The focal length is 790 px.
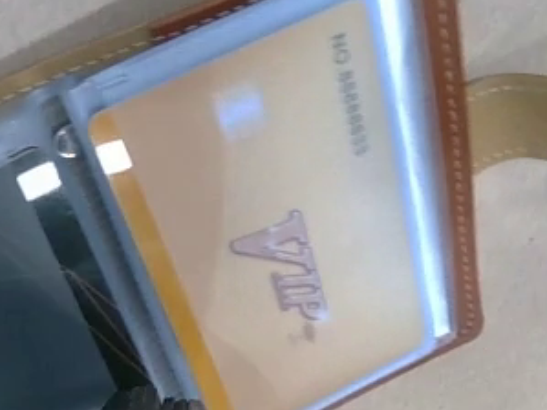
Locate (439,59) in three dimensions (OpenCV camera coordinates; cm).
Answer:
(3.1, -2.7, 15.7)

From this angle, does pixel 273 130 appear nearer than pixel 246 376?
Yes

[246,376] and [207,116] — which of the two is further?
[246,376]

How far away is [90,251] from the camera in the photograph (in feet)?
0.45

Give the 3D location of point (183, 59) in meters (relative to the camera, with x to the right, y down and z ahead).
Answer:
(-0.015, -0.024, 0.133)

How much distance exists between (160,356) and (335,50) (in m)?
0.07

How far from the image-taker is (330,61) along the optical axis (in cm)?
14.4

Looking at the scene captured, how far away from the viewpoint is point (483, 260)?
8.21 inches

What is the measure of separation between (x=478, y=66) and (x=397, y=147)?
38 mm

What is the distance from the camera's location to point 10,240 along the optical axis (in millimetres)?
127

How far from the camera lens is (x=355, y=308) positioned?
16.9 cm

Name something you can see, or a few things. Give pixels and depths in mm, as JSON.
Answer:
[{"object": "orange-yellow credit card", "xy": [273, 220], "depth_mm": 152}]

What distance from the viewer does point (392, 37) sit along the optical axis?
0.15 meters

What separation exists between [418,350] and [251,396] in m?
0.04

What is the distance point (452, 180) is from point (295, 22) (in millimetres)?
52

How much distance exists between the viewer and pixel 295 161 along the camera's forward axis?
14.9 cm

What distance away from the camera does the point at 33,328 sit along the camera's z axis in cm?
13.4
